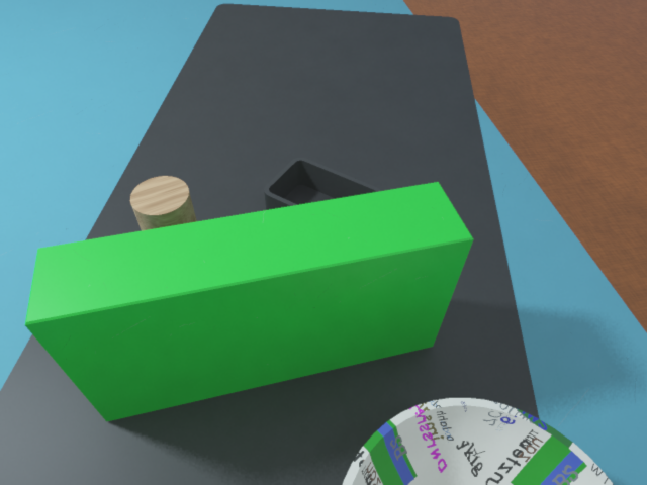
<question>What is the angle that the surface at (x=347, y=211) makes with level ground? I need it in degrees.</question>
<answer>0°</answer>
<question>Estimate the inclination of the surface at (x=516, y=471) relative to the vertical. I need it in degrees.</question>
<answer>38°</answer>
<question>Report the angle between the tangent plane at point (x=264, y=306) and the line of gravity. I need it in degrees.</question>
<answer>0°</answer>
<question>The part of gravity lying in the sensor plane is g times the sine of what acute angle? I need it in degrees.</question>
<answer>41°</answer>
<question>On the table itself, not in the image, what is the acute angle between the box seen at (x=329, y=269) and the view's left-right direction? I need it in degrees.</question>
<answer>14°</answer>
